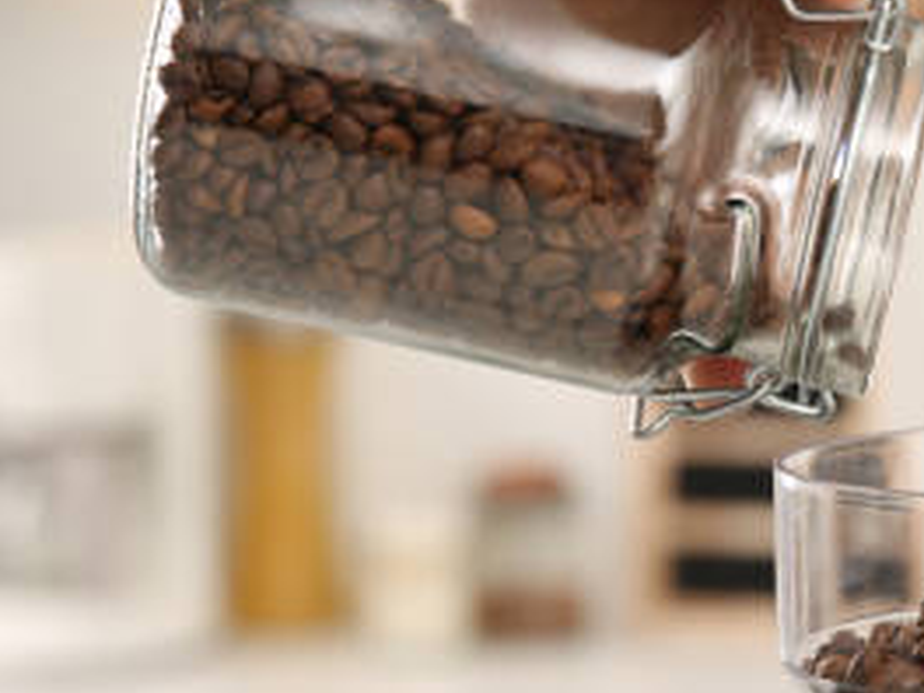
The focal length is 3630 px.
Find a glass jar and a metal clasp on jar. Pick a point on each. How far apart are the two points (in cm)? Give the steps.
Glass jar: at (519, 138), depth ≈ 72.5 cm
Metal clasp on jar: at (820, 246), depth ≈ 75.2 cm
Difference in the image plane ≈ 6.3 cm
Depth difference = 75.2 - 72.5 = 2.7 cm
Distance = √(difference in the image plane² + depth difference²) = √(6.3² + 2.7²) = 6.9 cm
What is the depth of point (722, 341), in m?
0.757
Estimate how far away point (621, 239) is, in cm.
73.0
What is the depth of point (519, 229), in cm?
72.4
